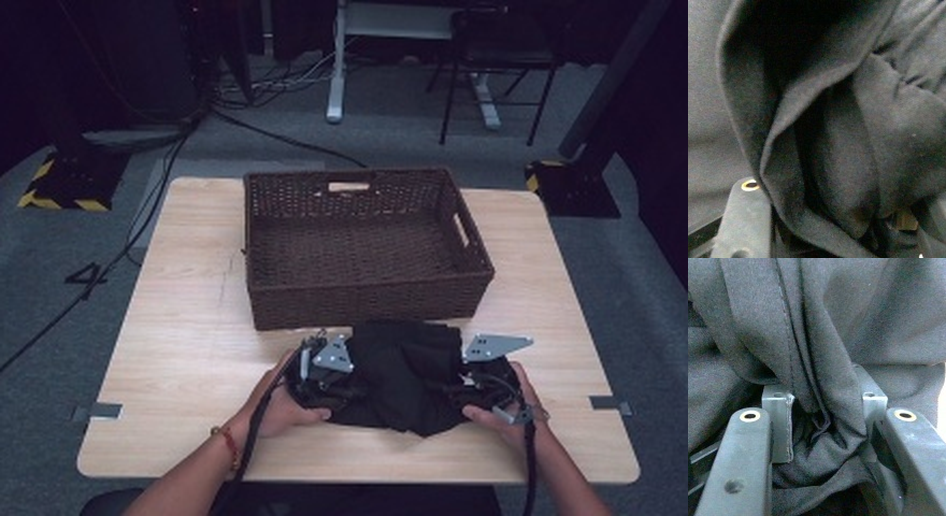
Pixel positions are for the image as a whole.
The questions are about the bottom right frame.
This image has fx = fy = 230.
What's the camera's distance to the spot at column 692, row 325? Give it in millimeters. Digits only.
76
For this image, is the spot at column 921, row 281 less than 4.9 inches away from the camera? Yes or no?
yes
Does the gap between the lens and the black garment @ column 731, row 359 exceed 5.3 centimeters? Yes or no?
yes
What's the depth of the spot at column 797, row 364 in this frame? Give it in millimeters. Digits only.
78
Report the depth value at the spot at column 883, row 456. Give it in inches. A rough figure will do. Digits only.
3
